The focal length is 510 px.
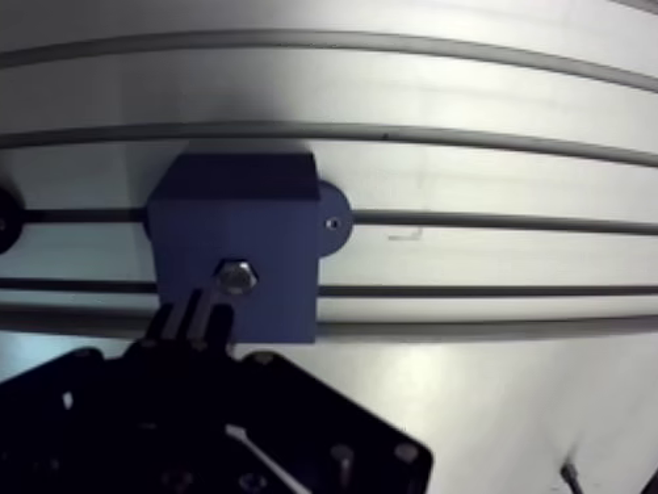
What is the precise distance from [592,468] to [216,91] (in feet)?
1.515

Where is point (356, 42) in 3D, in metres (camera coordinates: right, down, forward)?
(0.016, -0.108, 0.251)

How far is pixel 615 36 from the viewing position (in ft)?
0.809

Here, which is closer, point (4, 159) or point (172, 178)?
point (172, 178)

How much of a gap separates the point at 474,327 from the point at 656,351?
0.572ft

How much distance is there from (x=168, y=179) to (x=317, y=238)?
0.076 meters

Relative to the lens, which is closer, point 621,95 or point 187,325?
point 187,325

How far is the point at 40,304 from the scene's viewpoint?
303mm

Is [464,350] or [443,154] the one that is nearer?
[443,154]

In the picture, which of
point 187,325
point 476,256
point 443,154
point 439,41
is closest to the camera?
point 187,325

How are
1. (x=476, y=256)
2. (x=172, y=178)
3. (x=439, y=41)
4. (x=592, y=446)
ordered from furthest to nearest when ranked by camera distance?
(x=592, y=446), (x=476, y=256), (x=439, y=41), (x=172, y=178)

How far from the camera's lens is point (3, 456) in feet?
0.308

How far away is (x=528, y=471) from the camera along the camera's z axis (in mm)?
396

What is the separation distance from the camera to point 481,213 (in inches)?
11.57

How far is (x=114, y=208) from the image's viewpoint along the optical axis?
28.4 centimetres

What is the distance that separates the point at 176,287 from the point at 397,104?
5.81 inches

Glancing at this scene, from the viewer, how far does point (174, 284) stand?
0.726 ft

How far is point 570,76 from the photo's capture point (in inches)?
10.14

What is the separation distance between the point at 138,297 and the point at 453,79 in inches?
9.07

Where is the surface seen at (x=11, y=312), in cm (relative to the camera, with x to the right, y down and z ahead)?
(-22.5, 4.5, 30.4)

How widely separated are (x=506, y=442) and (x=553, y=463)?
0.072 m

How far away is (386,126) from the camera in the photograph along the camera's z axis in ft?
0.894

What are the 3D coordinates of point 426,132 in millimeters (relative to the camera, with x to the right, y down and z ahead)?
(55, -64, 275)
